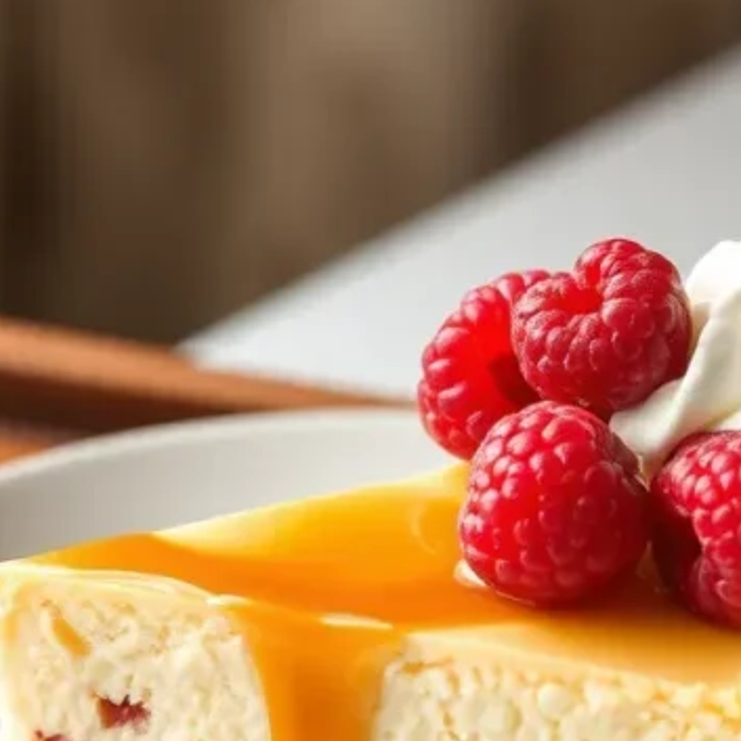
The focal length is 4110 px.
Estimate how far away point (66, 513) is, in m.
0.596
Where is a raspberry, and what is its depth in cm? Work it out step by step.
Position in the image: (553, 506)
Endpoints: (540, 603), (563, 406)
Size in the image = sqrt((563 - 540)**2 + (603 - 406)**2) = 198 px
Physical size ~ 2.5 cm
Distance from the camera = focal length * physical size / size in the image = 4110 * 2.5 / 198 = 51.9 cm
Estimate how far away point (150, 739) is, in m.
0.547
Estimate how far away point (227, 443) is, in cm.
60.9
